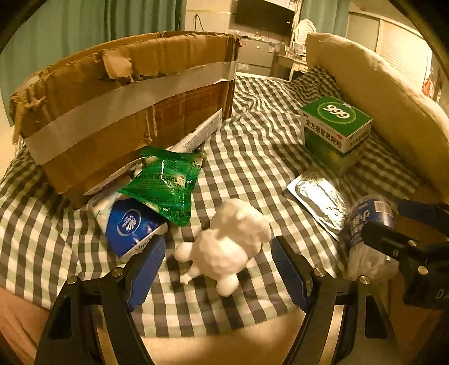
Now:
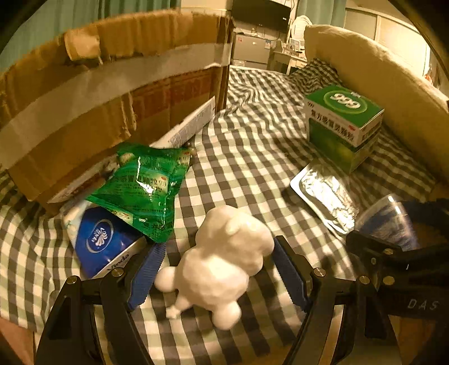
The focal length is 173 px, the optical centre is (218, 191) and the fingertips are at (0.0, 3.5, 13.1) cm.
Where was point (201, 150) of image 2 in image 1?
[209, 154]
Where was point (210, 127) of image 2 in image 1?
[217, 134]
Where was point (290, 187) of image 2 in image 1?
[287, 189]
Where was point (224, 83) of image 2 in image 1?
[230, 95]
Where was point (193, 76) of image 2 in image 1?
[204, 91]
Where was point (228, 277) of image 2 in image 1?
[233, 253]
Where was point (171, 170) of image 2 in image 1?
[187, 170]
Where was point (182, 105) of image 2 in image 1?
[194, 115]
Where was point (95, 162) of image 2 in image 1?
[125, 162]
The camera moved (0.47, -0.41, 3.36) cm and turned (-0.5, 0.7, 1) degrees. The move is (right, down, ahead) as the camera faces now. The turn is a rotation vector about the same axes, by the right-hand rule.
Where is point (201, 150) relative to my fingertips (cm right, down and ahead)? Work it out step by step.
Match in image 1: (209, 154)
Lens distortion: small
Corrected for the turn = (209, 154) rotated by (0.5, -0.7, -1) degrees = (206, 153)
Parallax in x = 206 − 201 = 5 px, too small to triangulate
Depth by eye ≈ 18.6 cm
Right of the camera ≈ -1.9 cm
Down from the camera ≈ -4.6 cm
From the fingertips = (right, down, depth) − fingertips = (-1.9, -4.6, 18.6) − (0.0, 3.5, 13.1) = (-1.9, -8.1, 5.5) cm
Between the fingers? no
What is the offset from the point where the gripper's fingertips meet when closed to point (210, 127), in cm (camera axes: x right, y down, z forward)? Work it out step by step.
Match in image 1: (217, 134)
Lens distortion: small
Corrected for the turn = (217, 134) rotated by (0.5, -0.7, -1) degrees = (214, 132)
Parallax in y = 132 − 127 = 5 px, too small to triangulate
Depth by eye ≈ 20.8 cm
Right of the camera ≈ -1.0 cm
Down from the camera ≈ -8.1 cm
From the fingertips = (right, down, depth) − fingertips = (-1.0, -8.1, 20.8) − (0.0, 3.5, 13.1) = (-1.0, -11.6, 7.7) cm
Between the fingers? no
